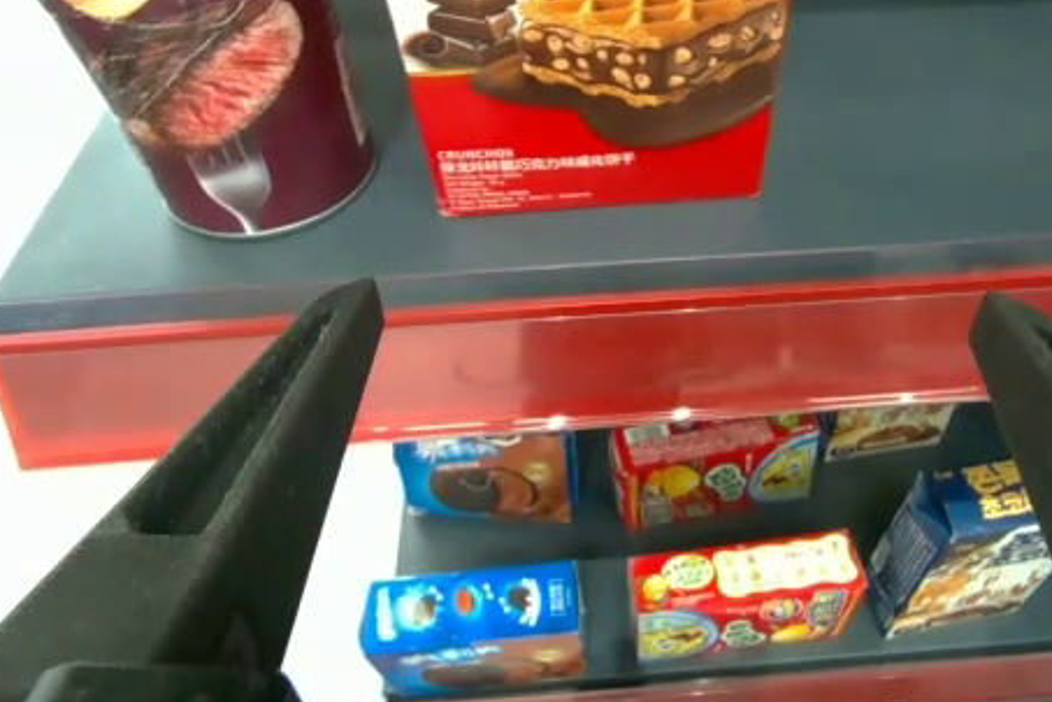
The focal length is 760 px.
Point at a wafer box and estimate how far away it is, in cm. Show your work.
Pixel: (593, 36)
Edge pixels: (409, 72), (776, 72)
Size in pixels = 776 - 409 = 367 px
Real size ~ 9.3 cm
Depth = focal length * real size / size in pixels = 760 * 9.3 / 367 = 19.3 cm
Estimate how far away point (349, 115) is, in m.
0.22
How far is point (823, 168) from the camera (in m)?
0.23
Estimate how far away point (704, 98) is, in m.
0.20
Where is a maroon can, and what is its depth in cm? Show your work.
Pixel: (189, 8)
Edge pixels: (102, 90), (338, 27)
Size in pixels = sqrt((338 - 102)**2 + (90 - 27)**2) = 244 px
Real size ~ 6.1 cm
Depth = focal length * real size / size in pixels = 760 * 6.1 / 244 = 19.0 cm
